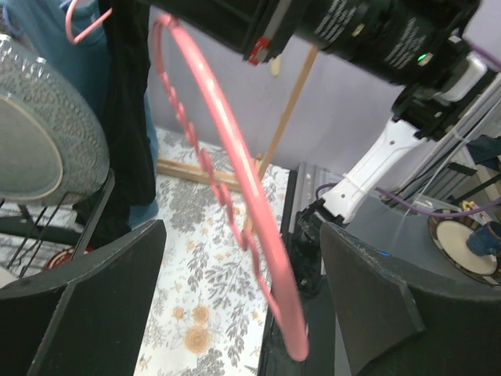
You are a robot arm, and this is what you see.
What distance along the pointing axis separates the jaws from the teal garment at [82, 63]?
336 mm
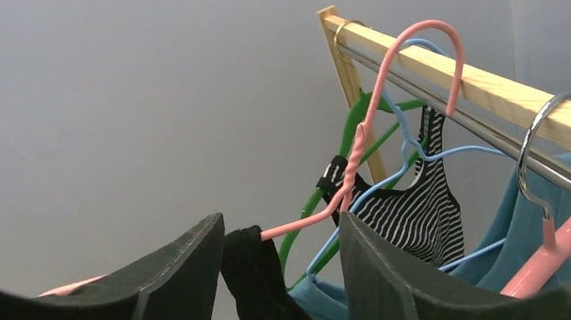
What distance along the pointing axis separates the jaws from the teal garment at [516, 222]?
106 mm
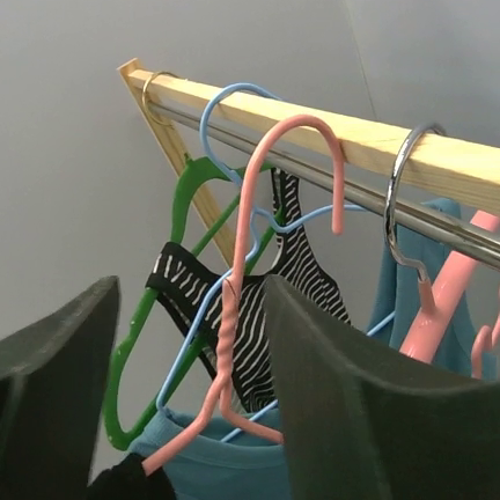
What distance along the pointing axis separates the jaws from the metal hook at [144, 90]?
265 mm
